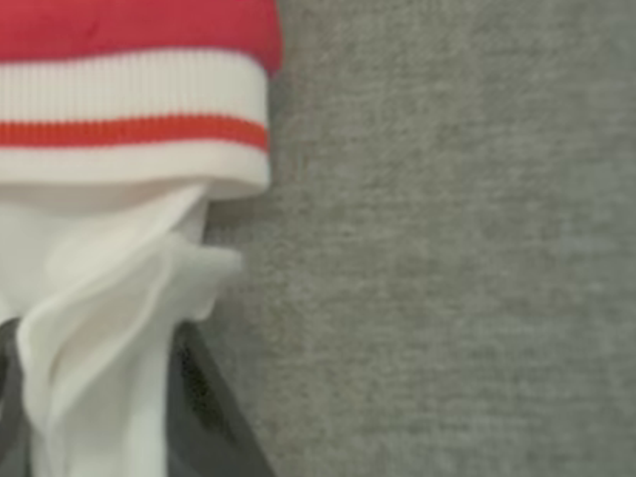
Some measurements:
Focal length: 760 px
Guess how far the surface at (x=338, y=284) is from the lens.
The surface at (x=338, y=284) sits about 10.0 cm away.
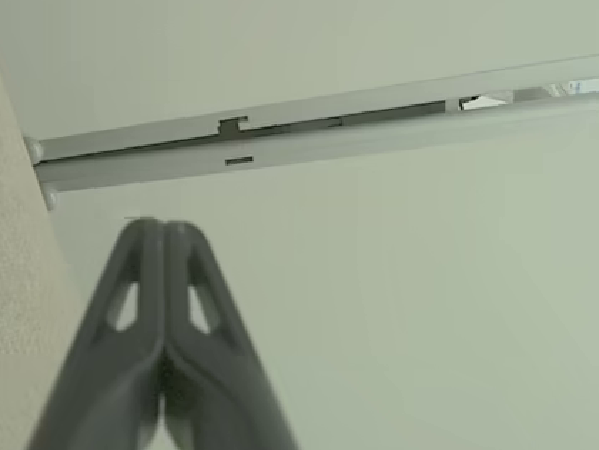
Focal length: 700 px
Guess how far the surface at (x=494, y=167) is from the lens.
The surface at (x=494, y=167) sits about 91.4 cm away.
